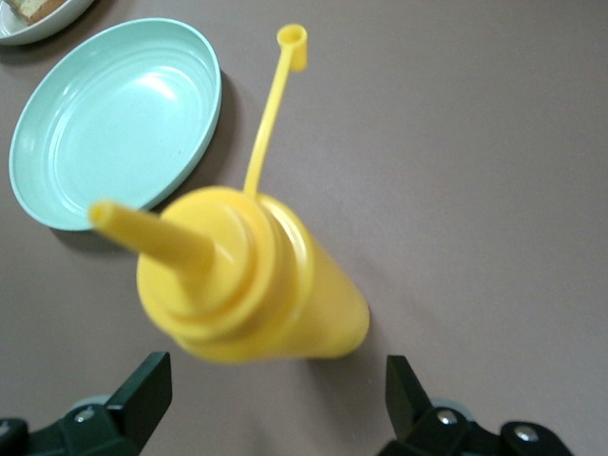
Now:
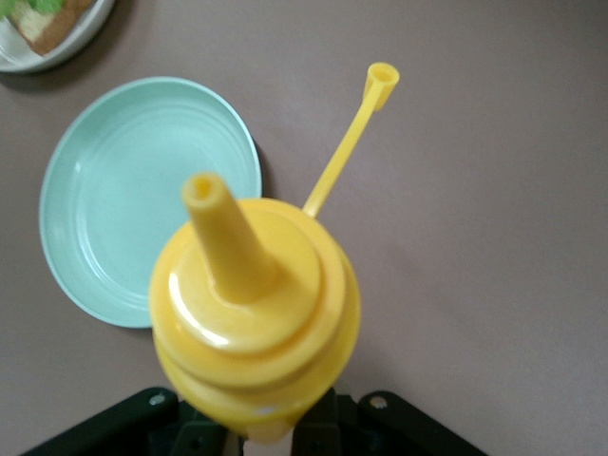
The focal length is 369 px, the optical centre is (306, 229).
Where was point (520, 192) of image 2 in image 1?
[473, 70]
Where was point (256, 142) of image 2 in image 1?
[224, 70]
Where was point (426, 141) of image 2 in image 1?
[380, 44]
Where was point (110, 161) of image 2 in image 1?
[88, 103]
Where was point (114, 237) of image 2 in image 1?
[84, 165]
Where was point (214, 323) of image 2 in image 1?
moved
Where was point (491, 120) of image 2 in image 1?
[439, 18]
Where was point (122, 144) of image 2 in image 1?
[100, 88]
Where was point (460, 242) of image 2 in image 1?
[420, 120]
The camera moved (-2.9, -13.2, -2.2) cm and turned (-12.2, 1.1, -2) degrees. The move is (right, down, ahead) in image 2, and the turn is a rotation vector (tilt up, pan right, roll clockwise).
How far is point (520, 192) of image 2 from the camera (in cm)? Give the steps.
In image 1: (473, 70)
Lens distortion: small
Without the rotation = (473, 70) rotated by (12.2, -1.1, 2) degrees = (492, -25)
Shift in y = -25 - 192 = -217 px
Pixels from centre = -25 - 229 = -254 px
Depth = (focal length × move down - pixels from centre × move ahead) / shift = (369 × (-13.2) - (-254) × (-2.2)) / (-217) = (-4870.8 - 558.8) / (-217) = -5429.6 / (-217) = 25.0 cm
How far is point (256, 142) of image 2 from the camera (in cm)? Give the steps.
In image 1: (224, 70)
Lens distortion: small
Without the rotation = (224, 70) rotated by (12.2, -1.1, 2) degrees = (213, -39)
Shift in y = -39 - 142 = -181 px
Pixels from centre = -39 - 229 = -268 px
Depth = (focal length × move down - pixels from centre × move ahead) / shift = (369 × (-13.2) - (-268) × (-2.2)) / (-181) = (-4870.8 - 589.6) / (-181) = -5460.4 / (-181) = 30.2 cm
